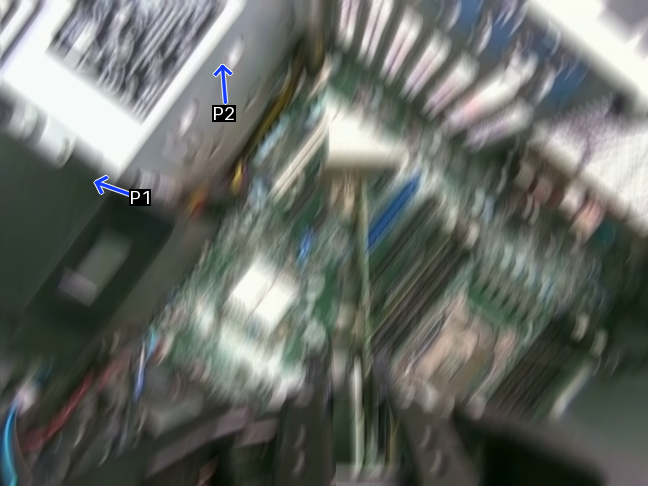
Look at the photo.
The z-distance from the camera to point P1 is 0.168 m.
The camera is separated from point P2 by 0.187 m.
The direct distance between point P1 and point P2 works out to 0.078 m.
